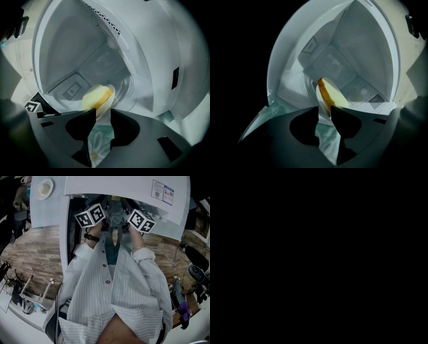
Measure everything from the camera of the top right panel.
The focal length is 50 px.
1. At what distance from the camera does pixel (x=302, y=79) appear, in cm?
14.4 centimetres, roughly.
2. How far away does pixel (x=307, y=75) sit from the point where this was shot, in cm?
17.3 centimetres from the camera.
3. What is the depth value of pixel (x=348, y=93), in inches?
That's 11.2 inches.
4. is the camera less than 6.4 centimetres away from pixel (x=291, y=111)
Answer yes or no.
No
